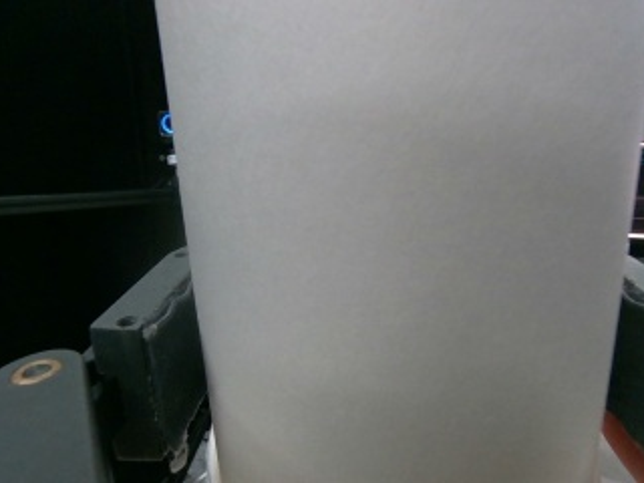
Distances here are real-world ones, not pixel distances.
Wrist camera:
From the spot at pixel (101, 21) to the spot at pixel (43, 266) it is 64 centimeters.
Comparing how far the spot at pixel (93, 298) and the spot at pixel (391, 302) are from the camera, the nearer is the spot at pixel (391, 302).
The spot at pixel (53, 27) sits 106 centimeters from the camera.
